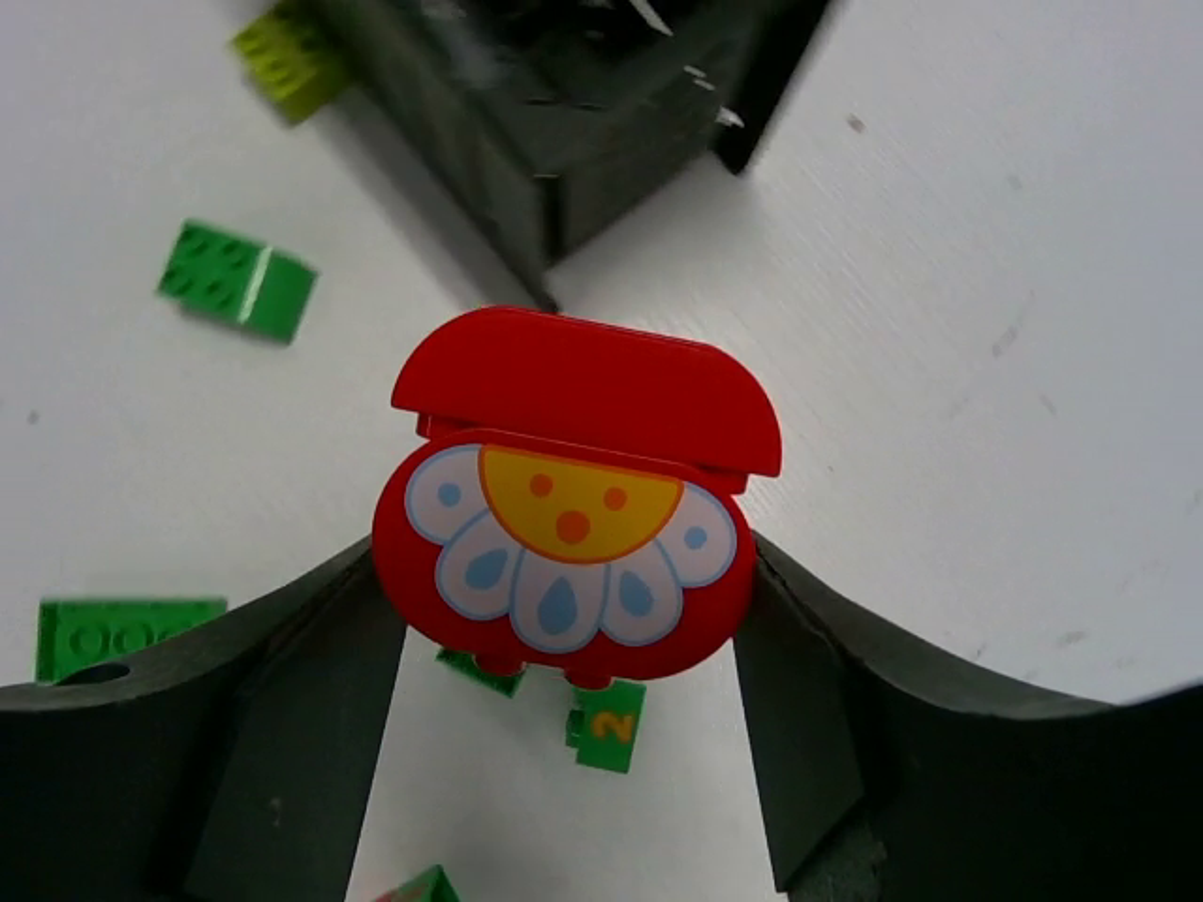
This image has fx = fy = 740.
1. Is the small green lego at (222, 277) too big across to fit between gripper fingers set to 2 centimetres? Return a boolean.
True
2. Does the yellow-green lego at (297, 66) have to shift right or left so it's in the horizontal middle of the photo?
Right
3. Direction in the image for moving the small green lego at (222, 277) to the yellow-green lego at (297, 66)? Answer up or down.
Up
